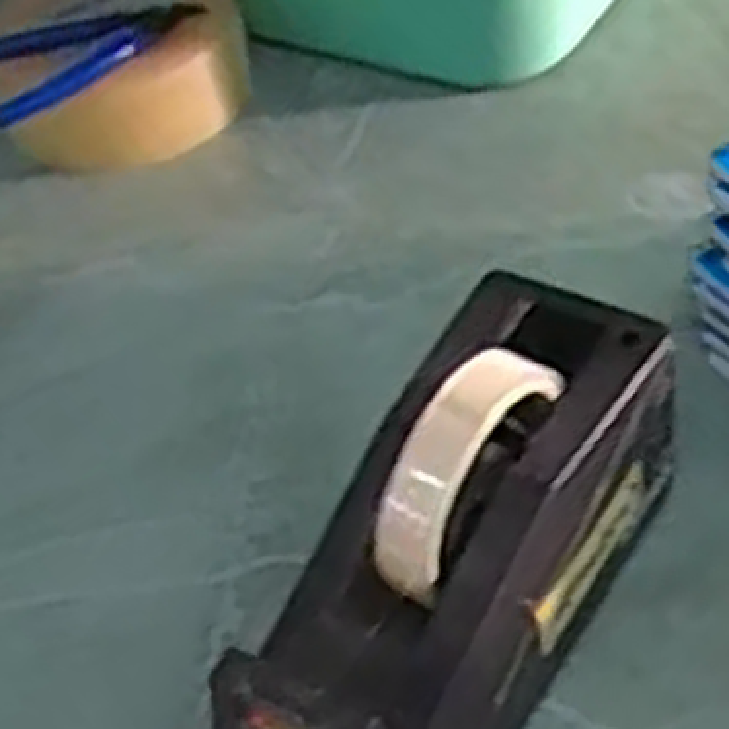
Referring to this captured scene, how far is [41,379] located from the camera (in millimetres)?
699

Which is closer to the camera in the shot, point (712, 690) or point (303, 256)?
point (712, 690)

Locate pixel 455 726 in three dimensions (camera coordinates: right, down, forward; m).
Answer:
(0.029, 0.115, 0.478)

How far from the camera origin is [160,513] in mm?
633

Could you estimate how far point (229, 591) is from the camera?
0.60 meters

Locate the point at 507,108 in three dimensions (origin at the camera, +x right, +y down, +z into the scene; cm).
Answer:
(7.5, -13.5, 80.3)

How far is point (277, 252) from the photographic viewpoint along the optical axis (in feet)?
2.42

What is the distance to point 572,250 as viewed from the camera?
0.71 metres

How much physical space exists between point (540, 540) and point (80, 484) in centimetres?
24.5

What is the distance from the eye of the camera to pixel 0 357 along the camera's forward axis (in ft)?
2.34

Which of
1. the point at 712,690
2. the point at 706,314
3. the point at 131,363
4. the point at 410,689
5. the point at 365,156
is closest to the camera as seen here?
the point at 410,689

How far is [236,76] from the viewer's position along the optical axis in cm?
80.6

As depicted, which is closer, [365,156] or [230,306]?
[230,306]

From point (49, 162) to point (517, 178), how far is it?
249 millimetres

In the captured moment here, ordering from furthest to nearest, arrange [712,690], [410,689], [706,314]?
[706,314] > [712,690] > [410,689]

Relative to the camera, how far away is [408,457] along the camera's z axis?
0.48 m

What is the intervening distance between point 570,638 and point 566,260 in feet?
0.71

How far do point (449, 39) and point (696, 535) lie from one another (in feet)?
1.10

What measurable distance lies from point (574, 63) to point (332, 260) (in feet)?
0.63

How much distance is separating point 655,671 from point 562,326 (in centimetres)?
13.0

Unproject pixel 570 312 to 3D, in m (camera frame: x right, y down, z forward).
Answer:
(0.076, -0.019, 0.561)

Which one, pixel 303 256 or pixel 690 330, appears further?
pixel 303 256

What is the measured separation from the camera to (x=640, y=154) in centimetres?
75.7
